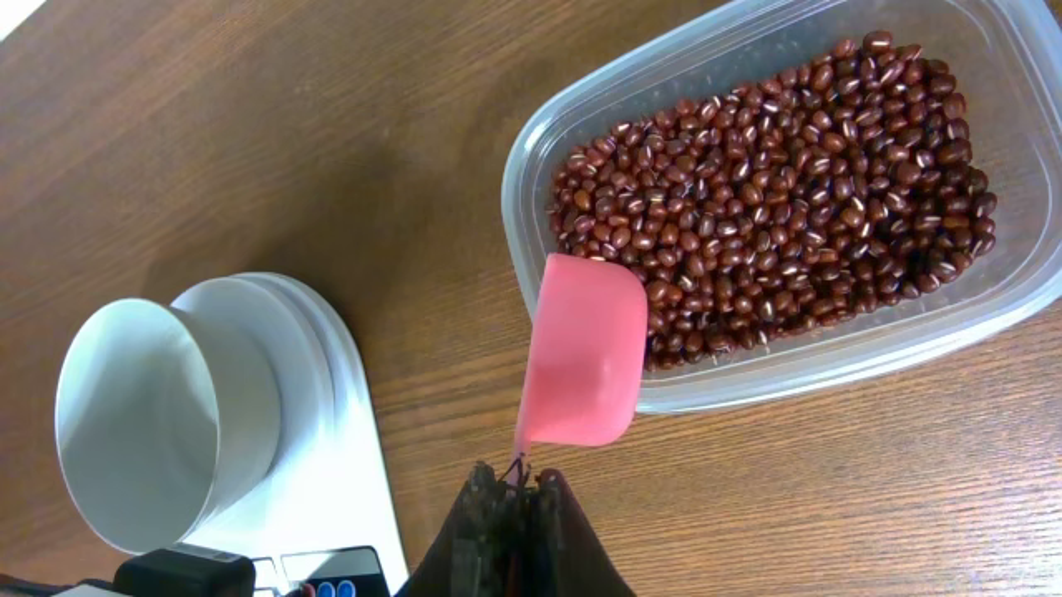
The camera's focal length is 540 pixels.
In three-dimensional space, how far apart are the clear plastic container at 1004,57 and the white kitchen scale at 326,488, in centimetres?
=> ~32.0 centimeters
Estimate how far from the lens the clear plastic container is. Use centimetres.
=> ~14.6 centimeters
